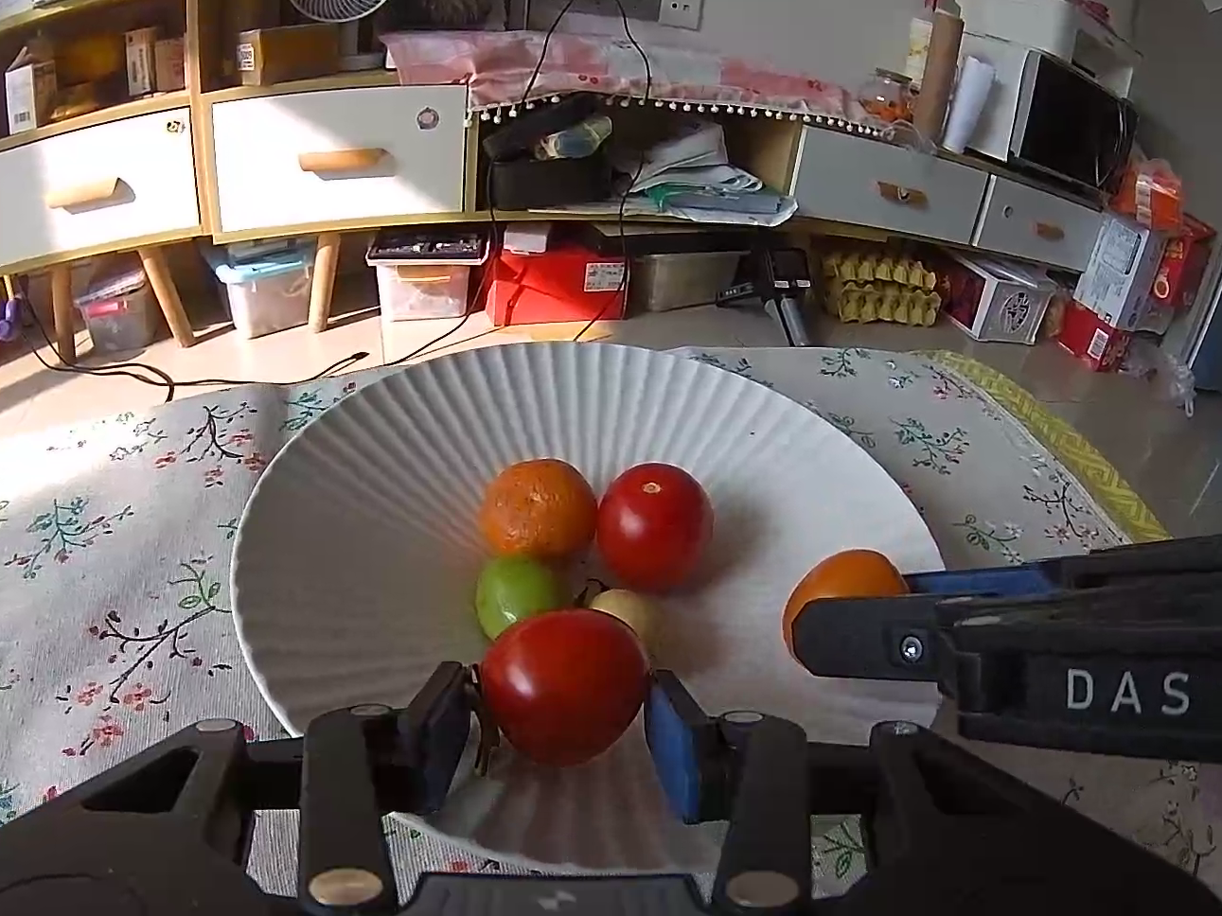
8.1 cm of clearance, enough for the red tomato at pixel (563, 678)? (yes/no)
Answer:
Yes.
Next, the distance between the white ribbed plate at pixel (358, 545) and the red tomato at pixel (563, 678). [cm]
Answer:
9.9
